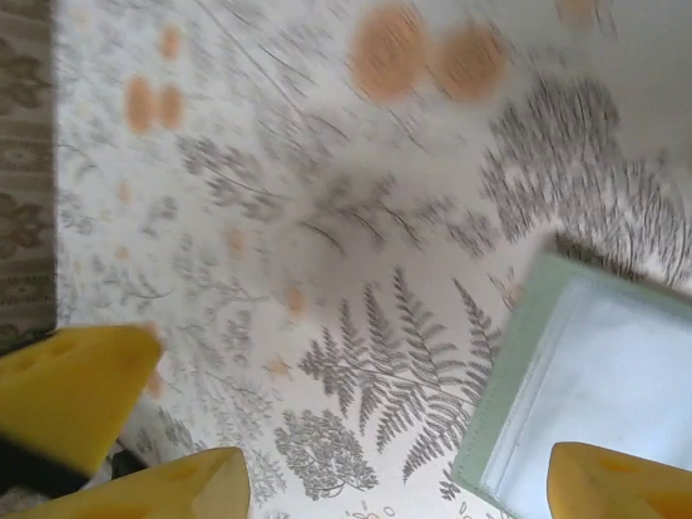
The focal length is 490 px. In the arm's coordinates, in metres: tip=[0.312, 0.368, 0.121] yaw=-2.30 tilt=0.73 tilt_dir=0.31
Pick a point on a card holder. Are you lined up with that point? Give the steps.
Card holder: at (612, 362)
Where the gripper would land if lowered straight down: (575, 354)
Error right in the image ≈ 0.013 m
Error up in the image ≈ -0.001 m
Image right, in the arm's axes = (cos(yaw), sin(yaw)) = (cos(-2.30), sin(-2.30)) = (-0.666, -0.746)
Image up, in the arm's axes = (-sin(yaw), cos(yaw)) = (0.746, -0.666)
Move = error right * image right + error up * image up = 0.013 * (-0.666, -0.746) + (-0.001) * (0.746, -0.666) = (-0.009, -0.009) m
Target = tip + move = (0.312, 0.368) + (-0.009, -0.009) = (0.303, 0.359) m
Distance to move = sqrt((-0.009)^2 + (-0.009)^2) = 0.013 m
Lined up (within 0.02 m)? 0.013 < 0.02, so yes
